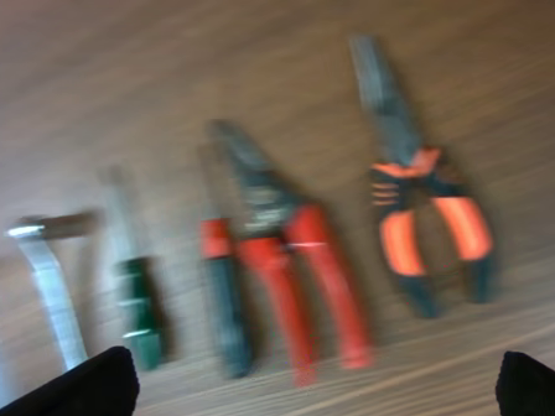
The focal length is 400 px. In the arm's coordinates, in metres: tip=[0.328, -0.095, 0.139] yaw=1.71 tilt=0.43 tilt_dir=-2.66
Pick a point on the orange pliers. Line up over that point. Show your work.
Orange pliers: at (409, 171)
Going straight down, the gripper lands at: (355, 274)
Offset right in the image ≈ 0.030 m
Offset up in the image ≈ 0.060 m
Image right, in the arm's axes = (cos(yaw), sin(yaw)) = (cos(1.71), sin(1.71)) = (-0.139, 0.990)
Image up, in the arm's axes = (-sin(yaw), cos(yaw)) = (-0.990, -0.139)
Move = offset right · image right + offset up · image up = 0.030 · (-0.139, 0.990) + 0.060 · (-0.990, -0.139) = (-0.064, 0.021) m
Target = tip + move = (0.328, -0.095) + (-0.064, 0.021) = (0.264, -0.074) m
Length of the move = √((-0.064)² + 0.021²) = 0.067 m
Lined up before moving (within 0.02 m)? 0.067 ≥ 0.02, so no
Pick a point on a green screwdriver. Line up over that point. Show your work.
Green screwdriver: at (136, 284)
Going straight down, the gripper lands at: (355, 274)
Offset right in the image ≈ -0.140 m
Offset up in the image ≈ -0.010 m
Image right, in the arm's axes = (cos(yaw), sin(yaw)) = (cos(1.71), sin(1.71)) = (-0.139, 0.990)
Image up, in the arm's axes = (-sin(yaw), cos(yaw)) = (-0.990, -0.139)
Move = offset right · image right + offset up · image up = -0.140 · (-0.139, 0.990) + (-0.010) · (-0.990, -0.139) = (0.029, -0.137) m
Target = tip + move = (0.328, -0.095) + (0.029, -0.137) = (0.357, -0.232) m
Length of the move = √(0.029² + (-0.137)²) = 0.140 m
Lined up before moving (within 0.02 m)? 0.140 ≥ 0.02, so no
